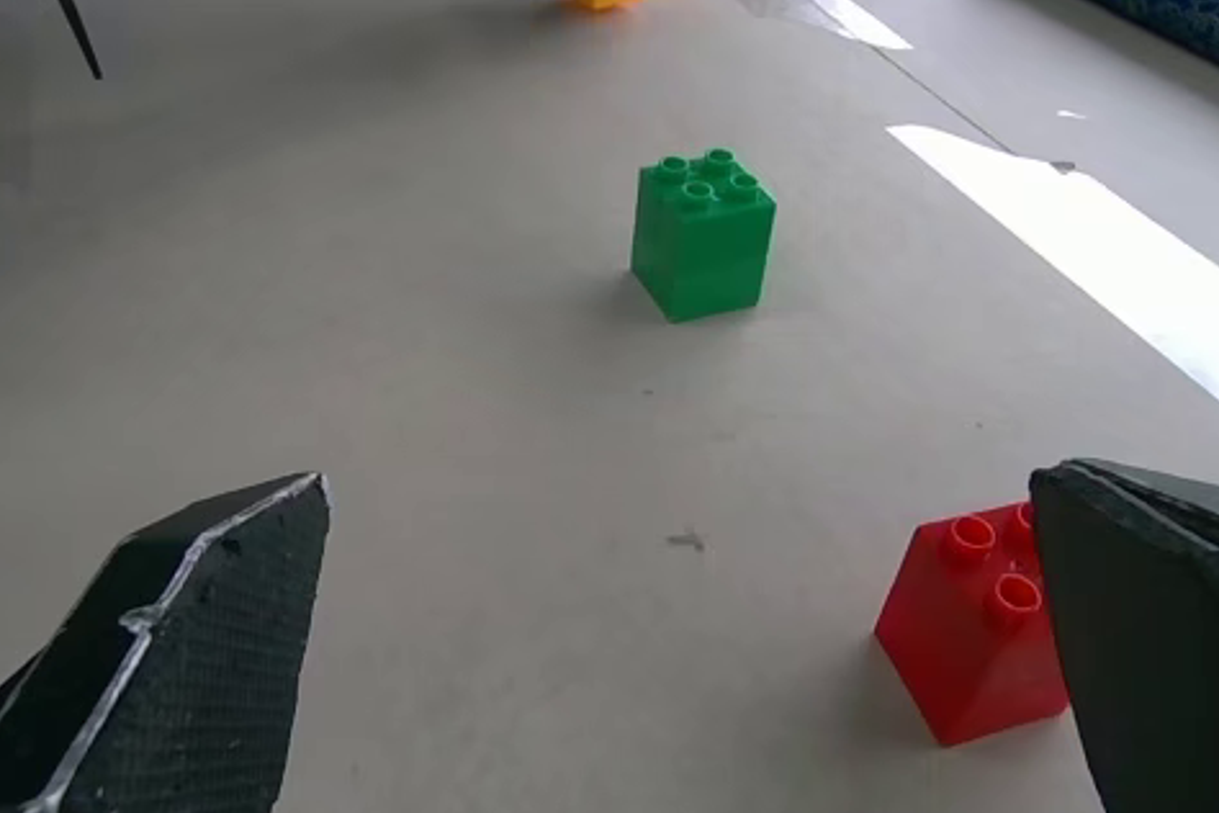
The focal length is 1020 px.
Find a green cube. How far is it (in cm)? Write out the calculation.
Location: (705, 214)
Opposite edges: (704, 155), (704, 315)
Size in pixels = 315 - 155 = 160 px
Real size ≈ 4.7 cm
Depth = focal length × real size / size in pixels = 1020 × 4.7 / 160 = 30.0 cm
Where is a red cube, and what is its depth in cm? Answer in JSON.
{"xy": [963, 626], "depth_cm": 19.1}
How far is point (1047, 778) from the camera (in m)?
0.20
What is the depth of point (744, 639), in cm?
22.1
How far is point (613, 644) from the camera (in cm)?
21.8
